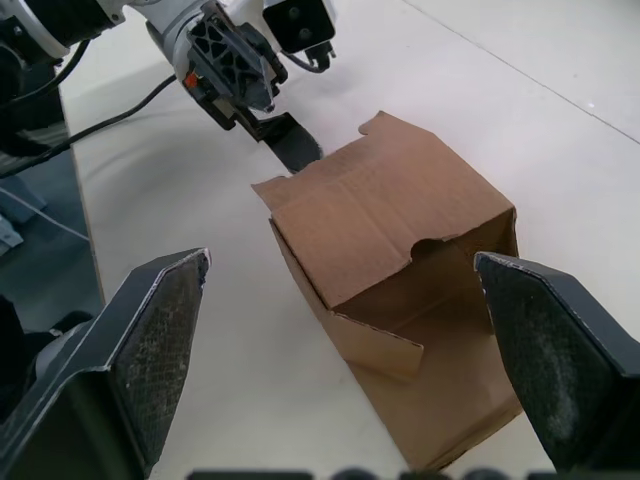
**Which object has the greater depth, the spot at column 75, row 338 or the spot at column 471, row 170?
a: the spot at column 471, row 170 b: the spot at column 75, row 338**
a

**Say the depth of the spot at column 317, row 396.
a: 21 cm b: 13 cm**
a

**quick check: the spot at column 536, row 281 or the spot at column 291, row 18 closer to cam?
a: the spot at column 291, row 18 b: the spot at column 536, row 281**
b

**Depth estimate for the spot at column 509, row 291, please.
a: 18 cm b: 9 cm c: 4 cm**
b

